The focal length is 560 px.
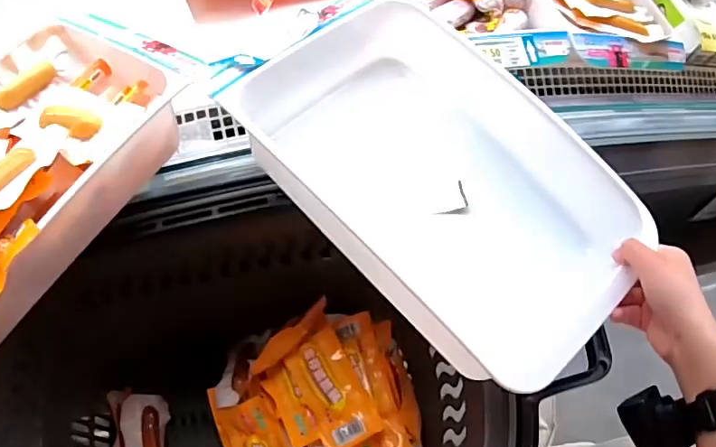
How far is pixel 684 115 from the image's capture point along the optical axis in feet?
2.253

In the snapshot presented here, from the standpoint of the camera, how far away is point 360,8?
0.486 m

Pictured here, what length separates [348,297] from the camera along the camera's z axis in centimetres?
69.7

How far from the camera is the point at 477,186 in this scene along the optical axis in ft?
1.664

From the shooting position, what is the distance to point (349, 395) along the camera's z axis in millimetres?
613

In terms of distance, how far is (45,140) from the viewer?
1.293 feet

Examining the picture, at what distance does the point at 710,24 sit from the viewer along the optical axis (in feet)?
2.115

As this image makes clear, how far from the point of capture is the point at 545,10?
65.0cm

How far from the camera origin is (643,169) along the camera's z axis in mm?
693
